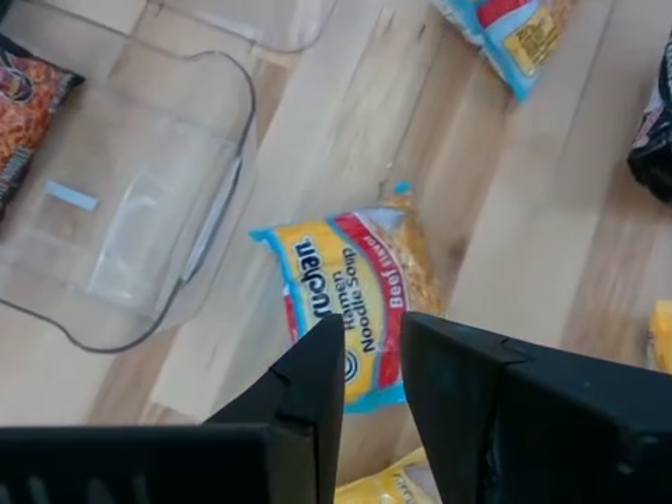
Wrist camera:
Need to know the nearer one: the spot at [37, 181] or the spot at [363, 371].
spot at [363, 371]
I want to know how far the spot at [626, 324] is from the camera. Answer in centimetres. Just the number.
34.3
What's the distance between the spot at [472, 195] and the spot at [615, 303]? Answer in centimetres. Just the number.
13.5
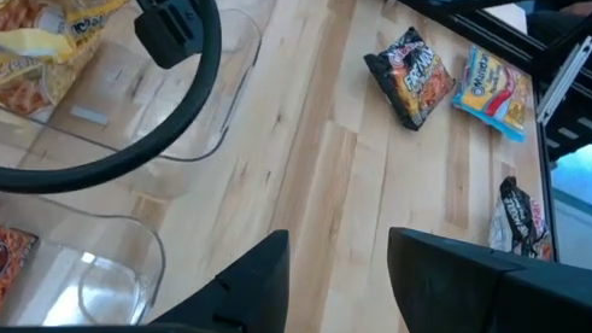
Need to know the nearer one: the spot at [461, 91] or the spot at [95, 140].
spot at [95, 140]
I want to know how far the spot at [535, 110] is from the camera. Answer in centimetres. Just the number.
69.3
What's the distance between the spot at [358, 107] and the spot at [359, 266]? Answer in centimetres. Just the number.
21.4
